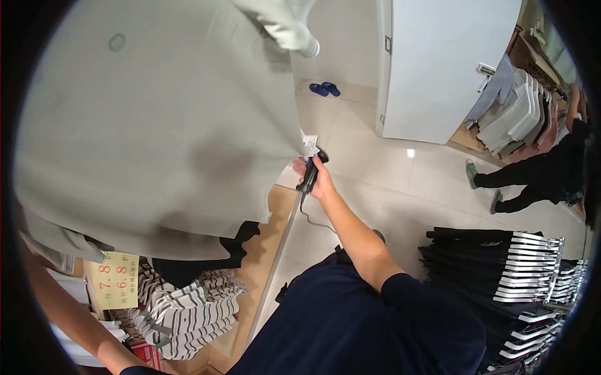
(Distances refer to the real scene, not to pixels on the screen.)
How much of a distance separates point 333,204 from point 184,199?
384mm

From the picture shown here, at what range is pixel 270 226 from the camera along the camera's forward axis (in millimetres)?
1493

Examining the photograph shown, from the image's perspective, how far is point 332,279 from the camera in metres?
0.39

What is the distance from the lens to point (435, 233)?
4.111ft

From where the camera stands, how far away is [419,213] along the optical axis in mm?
1334

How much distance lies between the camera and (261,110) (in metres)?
0.28

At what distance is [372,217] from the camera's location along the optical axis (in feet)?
4.63

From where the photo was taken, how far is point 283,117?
31.0cm

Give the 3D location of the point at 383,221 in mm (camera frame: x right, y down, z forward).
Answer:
(600, 301, 1380)

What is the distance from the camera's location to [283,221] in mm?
1554

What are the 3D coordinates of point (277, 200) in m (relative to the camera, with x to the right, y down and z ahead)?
(-0.257, 0.156, 1.715)

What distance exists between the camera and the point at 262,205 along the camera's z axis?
1.593 feet

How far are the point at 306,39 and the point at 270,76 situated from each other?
0.252 feet

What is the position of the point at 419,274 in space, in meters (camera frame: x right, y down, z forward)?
(0.841, 0.682, 1.115)

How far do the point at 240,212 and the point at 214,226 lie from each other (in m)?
0.07

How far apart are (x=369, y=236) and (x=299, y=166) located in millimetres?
309

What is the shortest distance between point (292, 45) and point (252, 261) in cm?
164.5
